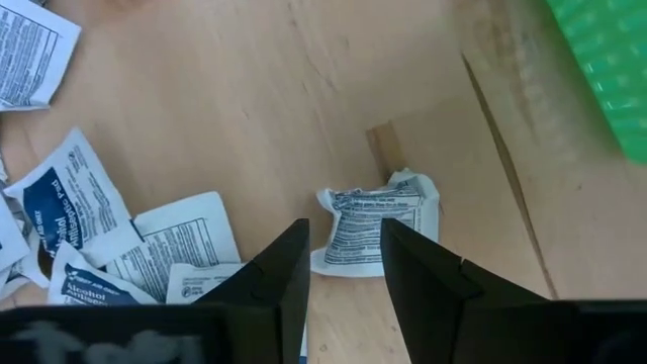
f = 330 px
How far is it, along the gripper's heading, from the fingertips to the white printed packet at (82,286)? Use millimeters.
10 millimeters.
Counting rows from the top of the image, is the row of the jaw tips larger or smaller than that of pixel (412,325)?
Smaller.
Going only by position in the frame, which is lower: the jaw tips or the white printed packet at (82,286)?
The white printed packet at (82,286).
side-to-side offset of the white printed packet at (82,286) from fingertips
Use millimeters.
104 millimeters to the left.
